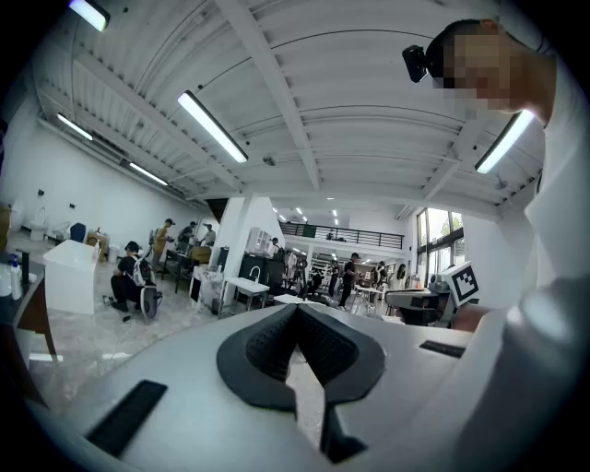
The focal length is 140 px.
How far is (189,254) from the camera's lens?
3.284 m

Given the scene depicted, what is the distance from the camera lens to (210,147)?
2.058 meters

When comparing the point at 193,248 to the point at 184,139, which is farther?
the point at 193,248

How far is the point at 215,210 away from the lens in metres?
4.521

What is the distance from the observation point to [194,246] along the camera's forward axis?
10.797 ft

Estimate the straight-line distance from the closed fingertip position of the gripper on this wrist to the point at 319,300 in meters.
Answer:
2.386

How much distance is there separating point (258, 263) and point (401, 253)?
6768 millimetres

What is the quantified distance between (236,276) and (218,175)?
217.6 centimetres

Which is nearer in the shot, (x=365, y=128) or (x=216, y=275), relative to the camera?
(x=365, y=128)

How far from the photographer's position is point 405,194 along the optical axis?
1.988 metres

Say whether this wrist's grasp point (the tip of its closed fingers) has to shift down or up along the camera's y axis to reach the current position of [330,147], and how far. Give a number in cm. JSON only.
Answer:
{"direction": "up", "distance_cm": 126.3}

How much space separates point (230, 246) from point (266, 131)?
227.0 cm

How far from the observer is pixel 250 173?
277.1 cm

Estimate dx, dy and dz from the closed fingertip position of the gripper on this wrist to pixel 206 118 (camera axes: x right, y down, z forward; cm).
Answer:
(-100.7, -135.2, 100.1)

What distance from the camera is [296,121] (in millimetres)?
1287

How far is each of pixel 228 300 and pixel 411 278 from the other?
6.606 m

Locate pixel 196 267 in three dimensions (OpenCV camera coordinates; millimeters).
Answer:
(-1977, 660, 2397)

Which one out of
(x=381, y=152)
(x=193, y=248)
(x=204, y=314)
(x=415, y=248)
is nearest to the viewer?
(x=381, y=152)

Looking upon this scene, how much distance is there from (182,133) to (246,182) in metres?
1.740

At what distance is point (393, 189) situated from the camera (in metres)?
2.077

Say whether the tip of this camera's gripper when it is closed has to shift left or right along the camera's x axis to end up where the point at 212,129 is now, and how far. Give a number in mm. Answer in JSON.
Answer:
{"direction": "left", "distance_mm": 1004}

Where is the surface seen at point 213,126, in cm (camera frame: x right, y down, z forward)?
(-96.0, -126.4, 123.5)

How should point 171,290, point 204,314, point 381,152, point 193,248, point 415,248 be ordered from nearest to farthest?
point 381,152, point 204,314, point 171,290, point 193,248, point 415,248

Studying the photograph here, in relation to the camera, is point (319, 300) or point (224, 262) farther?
point (224, 262)

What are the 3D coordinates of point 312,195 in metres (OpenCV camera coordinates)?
(0.337, -0.769, 2.661)

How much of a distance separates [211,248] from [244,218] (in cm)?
174.9

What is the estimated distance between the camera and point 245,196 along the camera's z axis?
3.085 m
